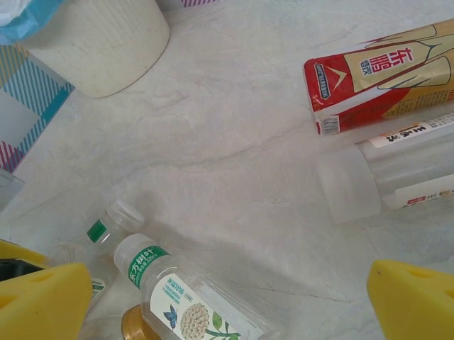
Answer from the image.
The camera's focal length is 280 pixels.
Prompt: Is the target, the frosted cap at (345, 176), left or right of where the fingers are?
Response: right

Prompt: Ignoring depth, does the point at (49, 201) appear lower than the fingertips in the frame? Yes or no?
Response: no

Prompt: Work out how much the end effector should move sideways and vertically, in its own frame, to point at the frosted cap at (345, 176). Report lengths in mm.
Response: right by 88 / down by 22

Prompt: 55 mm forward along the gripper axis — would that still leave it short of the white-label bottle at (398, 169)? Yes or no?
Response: yes

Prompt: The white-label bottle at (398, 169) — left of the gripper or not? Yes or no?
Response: no

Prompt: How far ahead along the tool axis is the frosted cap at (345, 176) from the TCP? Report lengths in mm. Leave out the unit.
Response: 114

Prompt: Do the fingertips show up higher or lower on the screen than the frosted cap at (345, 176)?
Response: lower

